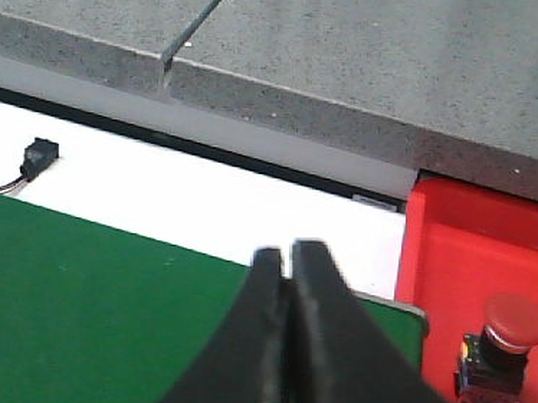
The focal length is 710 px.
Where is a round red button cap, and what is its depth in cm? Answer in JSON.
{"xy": [514, 317], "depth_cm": 41.9}
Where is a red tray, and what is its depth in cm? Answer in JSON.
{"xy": [476, 243], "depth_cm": 58.5}
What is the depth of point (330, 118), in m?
0.565
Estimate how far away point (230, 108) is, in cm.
58.1
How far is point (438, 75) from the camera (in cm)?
62.6
